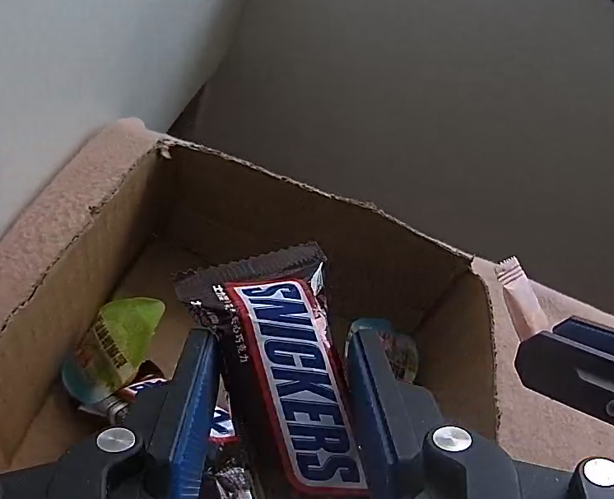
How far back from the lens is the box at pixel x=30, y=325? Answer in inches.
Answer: 5.9
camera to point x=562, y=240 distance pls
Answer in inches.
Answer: 33.1
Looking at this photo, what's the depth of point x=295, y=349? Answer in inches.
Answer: 4.5
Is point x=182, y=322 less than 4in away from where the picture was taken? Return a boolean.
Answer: False
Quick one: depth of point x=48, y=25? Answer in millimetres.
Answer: 204
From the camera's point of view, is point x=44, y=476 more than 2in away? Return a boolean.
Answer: True
